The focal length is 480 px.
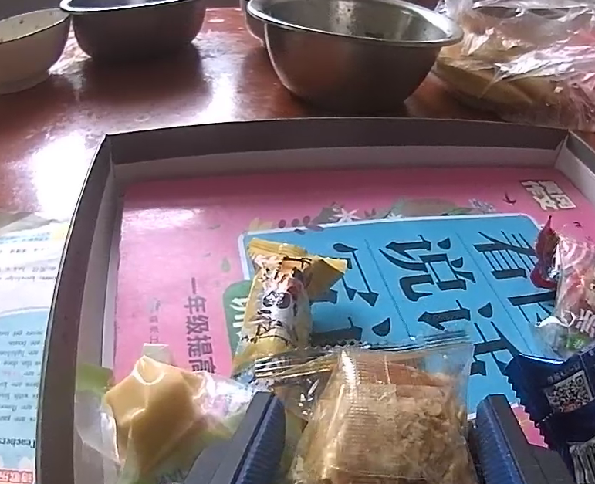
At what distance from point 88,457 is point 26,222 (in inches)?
6.22

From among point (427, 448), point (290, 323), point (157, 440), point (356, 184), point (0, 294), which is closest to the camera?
point (427, 448)

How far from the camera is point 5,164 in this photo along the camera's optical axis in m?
0.29

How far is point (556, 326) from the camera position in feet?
0.59

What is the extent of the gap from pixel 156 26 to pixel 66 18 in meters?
0.09

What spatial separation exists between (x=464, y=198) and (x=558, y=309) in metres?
0.10

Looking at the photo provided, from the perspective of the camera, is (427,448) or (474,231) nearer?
(427,448)

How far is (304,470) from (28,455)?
0.11 metres

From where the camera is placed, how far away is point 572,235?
0.25 meters

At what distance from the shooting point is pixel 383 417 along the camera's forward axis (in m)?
0.10

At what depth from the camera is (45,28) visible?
0.35 meters

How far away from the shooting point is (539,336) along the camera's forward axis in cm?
18.6

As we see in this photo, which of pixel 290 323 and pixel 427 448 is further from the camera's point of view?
pixel 290 323

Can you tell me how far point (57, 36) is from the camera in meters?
0.37

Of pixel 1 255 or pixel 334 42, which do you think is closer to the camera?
pixel 1 255

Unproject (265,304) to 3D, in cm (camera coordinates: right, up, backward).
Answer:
(-1.1, -2.1, -15.7)

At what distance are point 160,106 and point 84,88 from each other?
0.09 m

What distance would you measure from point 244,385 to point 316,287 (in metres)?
0.06

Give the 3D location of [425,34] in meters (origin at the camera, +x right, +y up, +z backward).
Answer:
(0.104, 0.183, -0.377)

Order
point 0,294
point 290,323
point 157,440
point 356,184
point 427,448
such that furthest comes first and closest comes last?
1. point 356,184
2. point 0,294
3. point 290,323
4. point 157,440
5. point 427,448

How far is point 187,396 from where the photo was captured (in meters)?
0.13

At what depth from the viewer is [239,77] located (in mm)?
406

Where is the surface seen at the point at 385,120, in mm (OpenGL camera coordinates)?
(49, 71, -267)
